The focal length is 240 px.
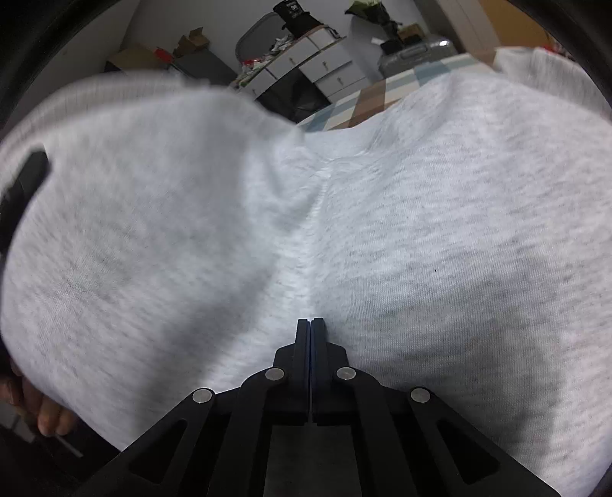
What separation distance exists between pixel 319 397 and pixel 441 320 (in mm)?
57

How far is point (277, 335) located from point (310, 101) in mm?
1911

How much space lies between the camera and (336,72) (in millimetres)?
1180

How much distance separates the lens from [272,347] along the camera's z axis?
0.129 metres

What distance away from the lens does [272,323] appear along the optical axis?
0.138m

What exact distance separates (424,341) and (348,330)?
4.0 centimetres

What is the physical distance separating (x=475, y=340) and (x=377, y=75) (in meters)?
1.941

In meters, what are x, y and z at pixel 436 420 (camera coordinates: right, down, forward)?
(0.037, 0.047, 0.051)

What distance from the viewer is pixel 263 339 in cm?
13.2

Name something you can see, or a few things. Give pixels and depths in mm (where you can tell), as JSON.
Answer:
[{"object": "large light-grey knit garment", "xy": [420, 229]}, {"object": "checked bedspread", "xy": [367, 99], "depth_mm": 328}, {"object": "white dresser", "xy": [306, 57]}, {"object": "silver suitcase", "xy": [416, 53]}]

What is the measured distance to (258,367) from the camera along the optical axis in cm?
12.0

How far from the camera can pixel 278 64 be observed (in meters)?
1.186

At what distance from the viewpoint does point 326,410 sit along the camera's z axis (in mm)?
64

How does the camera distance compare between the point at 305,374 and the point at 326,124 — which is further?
the point at 326,124

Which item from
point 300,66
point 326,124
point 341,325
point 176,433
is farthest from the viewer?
point 300,66

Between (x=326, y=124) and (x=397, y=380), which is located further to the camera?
(x=326, y=124)

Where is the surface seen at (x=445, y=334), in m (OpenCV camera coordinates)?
(0.053, 0.029, 0.081)

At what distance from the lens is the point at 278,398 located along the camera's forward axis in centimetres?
6.8
